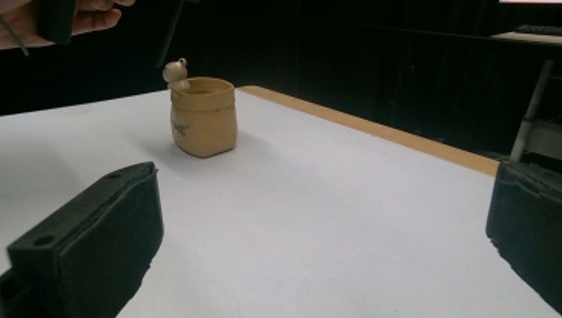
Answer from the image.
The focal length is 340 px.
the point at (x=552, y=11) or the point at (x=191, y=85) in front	point at (x=191, y=85)
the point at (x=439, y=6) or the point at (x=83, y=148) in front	point at (x=83, y=148)
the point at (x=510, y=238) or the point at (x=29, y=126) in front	point at (x=510, y=238)
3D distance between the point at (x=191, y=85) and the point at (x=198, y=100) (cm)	6.2
